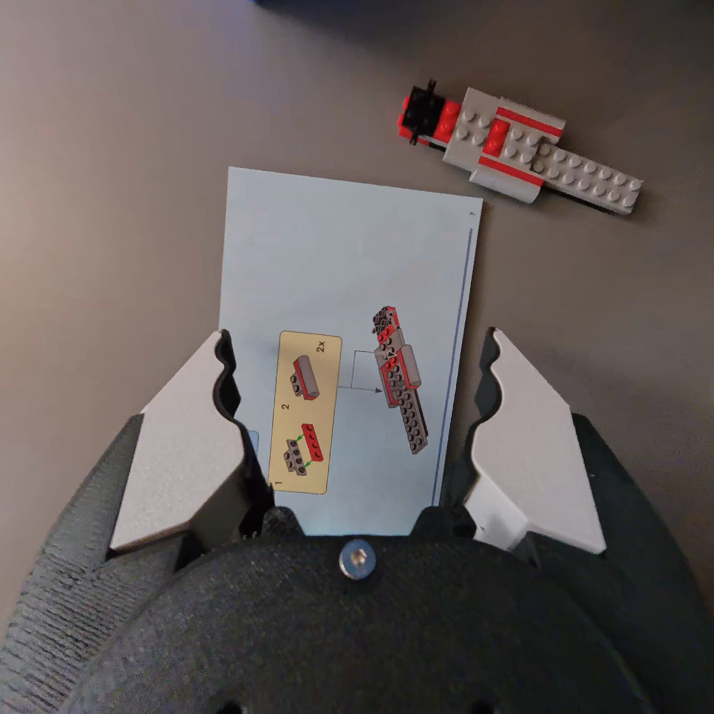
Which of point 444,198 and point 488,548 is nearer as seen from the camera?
point 488,548

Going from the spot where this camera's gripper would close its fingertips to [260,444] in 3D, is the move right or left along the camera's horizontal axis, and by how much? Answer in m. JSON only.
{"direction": "left", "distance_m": 0.052}

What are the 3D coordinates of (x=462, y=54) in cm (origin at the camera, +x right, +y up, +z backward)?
(5.0, 14.5, -14.4)

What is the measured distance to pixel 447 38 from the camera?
14.3 cm

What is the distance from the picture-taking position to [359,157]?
0.484 ft

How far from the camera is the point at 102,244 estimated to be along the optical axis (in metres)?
0.149

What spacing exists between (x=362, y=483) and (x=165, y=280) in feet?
0.483

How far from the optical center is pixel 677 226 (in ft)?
0.507

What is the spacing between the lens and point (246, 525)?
15.8 centimetres

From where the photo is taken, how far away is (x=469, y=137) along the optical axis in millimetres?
139

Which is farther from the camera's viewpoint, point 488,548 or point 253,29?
point 253,29

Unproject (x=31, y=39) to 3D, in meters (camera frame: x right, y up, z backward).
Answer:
(-0.150, 0.147, -0.138)

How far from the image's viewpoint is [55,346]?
6.04 inches

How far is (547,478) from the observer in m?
0.067

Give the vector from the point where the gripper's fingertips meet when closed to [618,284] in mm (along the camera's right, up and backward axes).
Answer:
(137, 22, -5)

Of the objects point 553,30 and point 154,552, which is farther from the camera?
point 553,30

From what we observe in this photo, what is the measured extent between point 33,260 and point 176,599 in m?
0.188

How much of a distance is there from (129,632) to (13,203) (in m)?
0.204

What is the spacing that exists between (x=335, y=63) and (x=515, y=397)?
171mm

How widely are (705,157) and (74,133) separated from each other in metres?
0.311

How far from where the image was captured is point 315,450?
0.162 metres

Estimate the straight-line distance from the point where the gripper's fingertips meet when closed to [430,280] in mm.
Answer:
44

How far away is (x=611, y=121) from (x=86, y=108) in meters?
0.255

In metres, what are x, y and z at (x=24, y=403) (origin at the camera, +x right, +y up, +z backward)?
(-0.173, -0.024, -0.156)

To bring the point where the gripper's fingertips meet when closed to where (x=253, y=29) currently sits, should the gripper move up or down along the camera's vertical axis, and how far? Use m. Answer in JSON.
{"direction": "up", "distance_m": 0.137}
